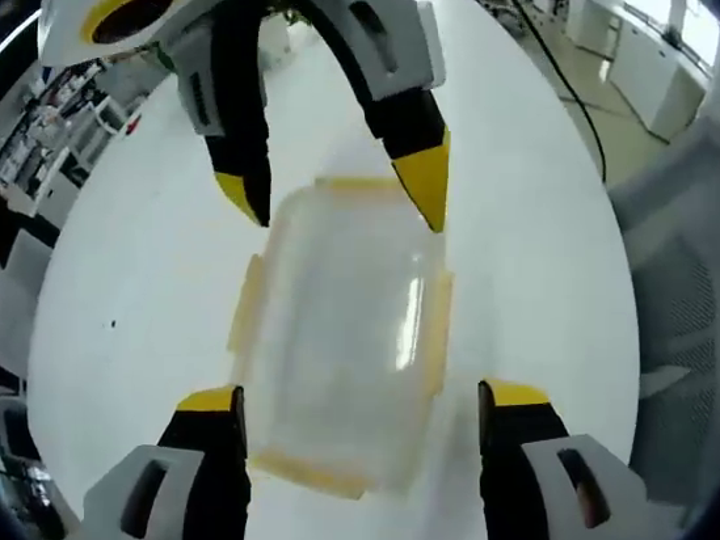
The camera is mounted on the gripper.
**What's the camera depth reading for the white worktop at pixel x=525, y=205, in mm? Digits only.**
220

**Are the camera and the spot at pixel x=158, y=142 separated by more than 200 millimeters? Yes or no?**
Yes.

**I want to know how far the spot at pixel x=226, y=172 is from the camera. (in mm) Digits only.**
132

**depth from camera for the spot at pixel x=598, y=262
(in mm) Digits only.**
184

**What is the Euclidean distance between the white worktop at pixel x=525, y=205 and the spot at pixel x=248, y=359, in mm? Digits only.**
279

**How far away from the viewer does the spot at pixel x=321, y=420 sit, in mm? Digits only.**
183

